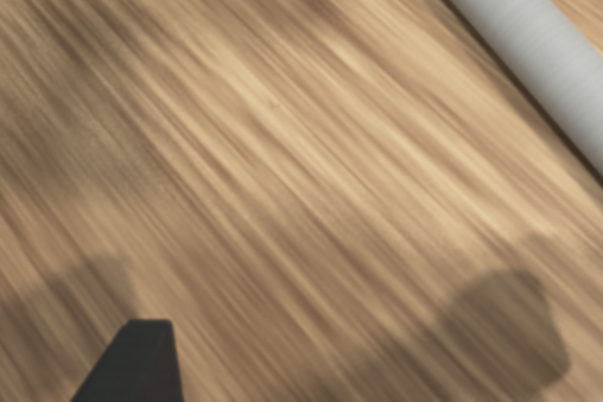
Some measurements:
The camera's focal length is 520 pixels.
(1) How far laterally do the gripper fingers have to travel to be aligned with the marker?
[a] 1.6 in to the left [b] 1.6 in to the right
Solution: [b] 1.6 in to the right
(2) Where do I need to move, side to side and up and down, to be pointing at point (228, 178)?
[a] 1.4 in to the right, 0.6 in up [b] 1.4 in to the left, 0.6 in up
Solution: [b] 1.4 in to the left, 0.6 in up
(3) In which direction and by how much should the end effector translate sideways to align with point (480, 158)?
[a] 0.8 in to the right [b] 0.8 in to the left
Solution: [a] 0.8 in to the right
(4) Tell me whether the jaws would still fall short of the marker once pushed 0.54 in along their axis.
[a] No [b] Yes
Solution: [b] Yes
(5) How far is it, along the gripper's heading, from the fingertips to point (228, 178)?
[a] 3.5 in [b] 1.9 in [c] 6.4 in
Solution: [b] 1.9 in
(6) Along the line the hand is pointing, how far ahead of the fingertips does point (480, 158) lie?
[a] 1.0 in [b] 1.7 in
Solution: [b] 1.7 in
